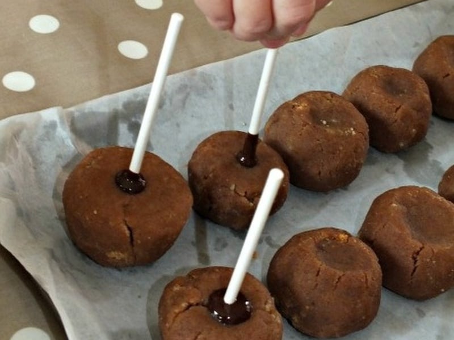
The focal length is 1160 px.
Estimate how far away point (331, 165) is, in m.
0.452
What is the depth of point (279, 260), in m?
0.412
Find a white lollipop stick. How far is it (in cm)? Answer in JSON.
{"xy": [155, 91], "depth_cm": 39.1}
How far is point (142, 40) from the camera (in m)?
0.498
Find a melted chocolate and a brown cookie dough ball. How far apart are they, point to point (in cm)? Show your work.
Melted chocolate: at (228, 309), depth ≈ 37.7 cm
Brown cookie dough ball: at (125, 212), depth ≈ 39.6 cm
Offset in the image plane ≈ 4.7 cm
Depth offset = 39.6 − 37.7 = 1.9 cm
Total distance = √(offset in the image plane² + depth offset²) = √(4.7² + 1.9²) = 5.1 cm
